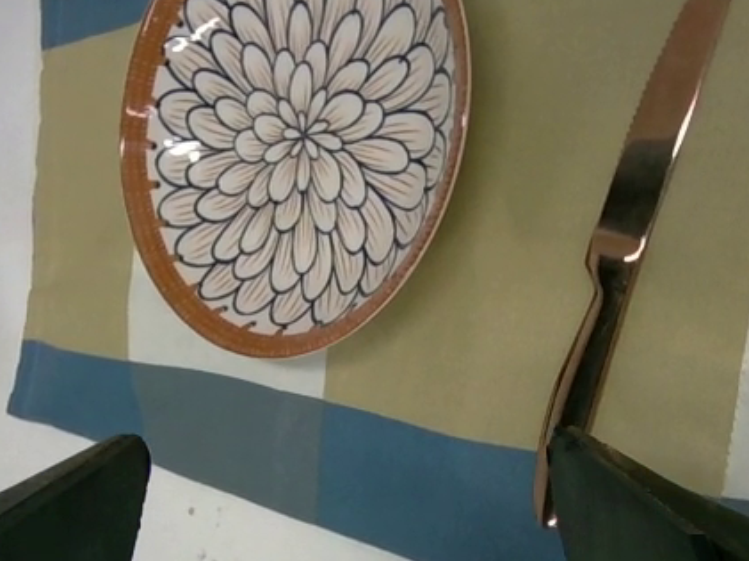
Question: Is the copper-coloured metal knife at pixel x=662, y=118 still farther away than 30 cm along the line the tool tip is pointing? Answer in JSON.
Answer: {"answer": false}

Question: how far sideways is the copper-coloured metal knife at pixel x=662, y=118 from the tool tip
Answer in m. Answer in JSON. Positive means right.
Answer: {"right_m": 0.106}

